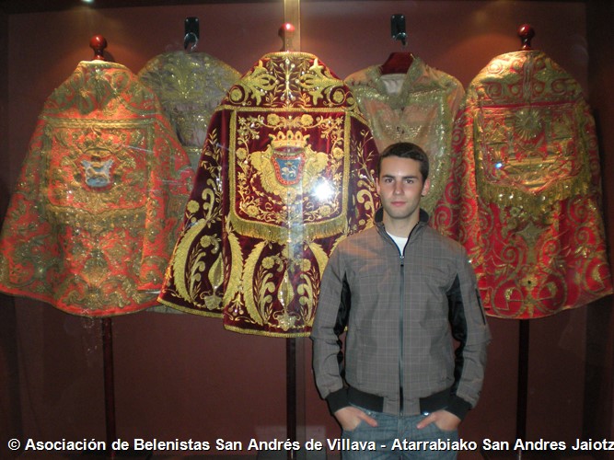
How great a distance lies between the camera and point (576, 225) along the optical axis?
2324 millimetres

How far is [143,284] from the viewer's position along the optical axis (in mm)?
2303

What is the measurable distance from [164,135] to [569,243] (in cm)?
195

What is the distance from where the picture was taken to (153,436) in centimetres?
278

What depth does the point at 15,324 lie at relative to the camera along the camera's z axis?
262cm

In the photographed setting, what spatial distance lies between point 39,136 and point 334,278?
1623 millimetres

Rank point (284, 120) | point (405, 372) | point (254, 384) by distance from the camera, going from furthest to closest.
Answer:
point (254, 384) → point (284, 120) → point (405, 372)

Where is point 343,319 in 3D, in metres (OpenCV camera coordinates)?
(0.13, 0.32, 1.82)

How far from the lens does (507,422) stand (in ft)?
9.02

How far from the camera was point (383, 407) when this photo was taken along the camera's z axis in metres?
1.72

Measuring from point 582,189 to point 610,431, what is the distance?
3.71 feet

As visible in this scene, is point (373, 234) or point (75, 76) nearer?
point (373, 234)

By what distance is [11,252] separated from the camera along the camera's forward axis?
2385mm

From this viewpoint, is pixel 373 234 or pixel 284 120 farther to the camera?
pixel 284 120

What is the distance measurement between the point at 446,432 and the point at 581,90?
5.44 feet

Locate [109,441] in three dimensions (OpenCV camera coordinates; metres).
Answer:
(-1.01, 1.08, 2.59)

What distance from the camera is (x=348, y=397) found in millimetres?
1777

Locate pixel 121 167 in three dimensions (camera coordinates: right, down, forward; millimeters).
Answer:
(-879, -294, 2404)

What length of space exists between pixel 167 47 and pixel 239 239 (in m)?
1.13

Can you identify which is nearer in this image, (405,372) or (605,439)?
(405,372)

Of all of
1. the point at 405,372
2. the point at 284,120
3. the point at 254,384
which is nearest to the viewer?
the point at 405,372

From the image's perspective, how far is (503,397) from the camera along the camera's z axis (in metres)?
2.75

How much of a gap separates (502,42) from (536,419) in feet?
6.37
